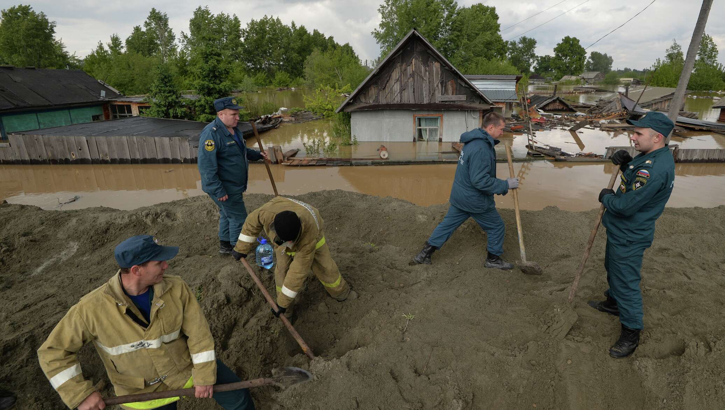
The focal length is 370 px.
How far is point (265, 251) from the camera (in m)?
4.492
